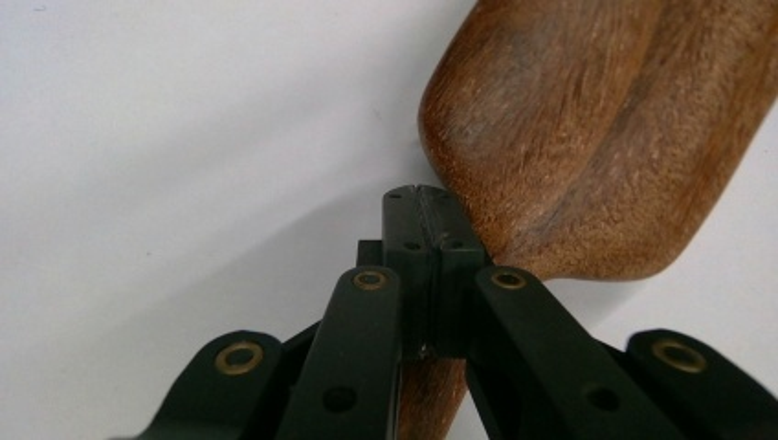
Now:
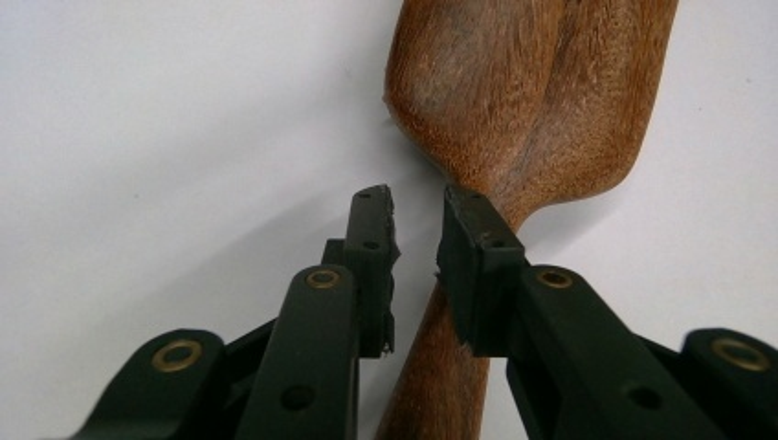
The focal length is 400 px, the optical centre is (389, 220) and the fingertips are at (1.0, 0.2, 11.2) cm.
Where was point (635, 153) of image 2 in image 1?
[681, 247]
